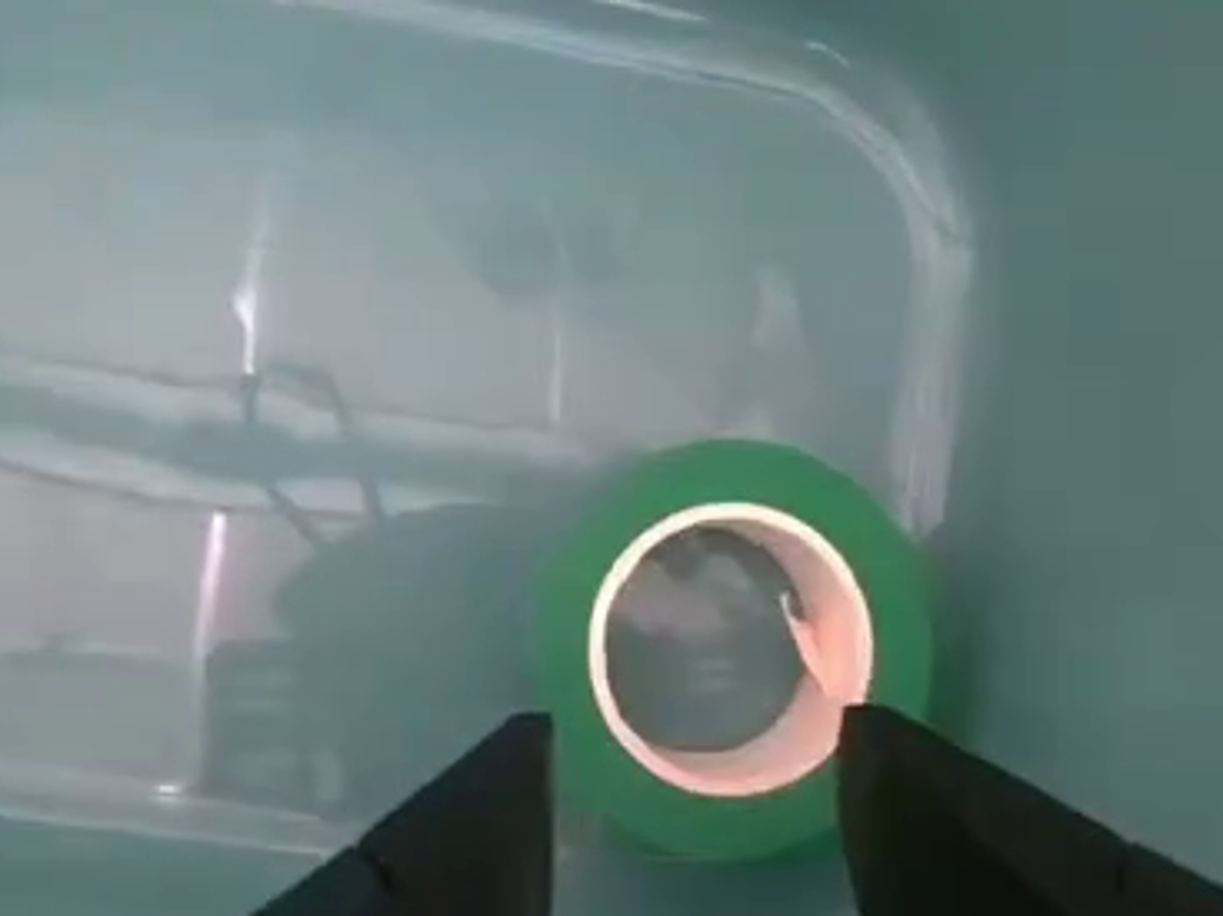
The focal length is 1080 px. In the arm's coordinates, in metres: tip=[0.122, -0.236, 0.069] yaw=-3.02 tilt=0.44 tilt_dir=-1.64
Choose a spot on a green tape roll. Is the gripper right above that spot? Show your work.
Green tape roll: at (738, 641)
Going straight down, the gripper lands at: (634, 717)
Offset right in the image: about 0.020 m
Offset up in the image: about 0.012 m
Image right, in the arm's axes = (cos(yaw), sin(yaw)) = (cos(-3.02), sin(-3.02)) = (-0.993, -0.121)
Image up, in the arm's axes = (-sin(yaw), cos(yaw)) = (0.121, -0.993)
Move = offset right * image right + offset up * image up = 0.020 * (-0.993, -0.121) + 0.012 * (0.121, -0.993) = (-0.018, -0.014) m
Target = tip + move = (0.122, -0.236) + (-0.018, -0.014) = (0.104, -0.250) m
Distance to move = sqrt((-0.018)^2 + (-0.014)^2) = 0.023 m
Lined up (within 0.02 m)? 0.023 >= 0.02, so no
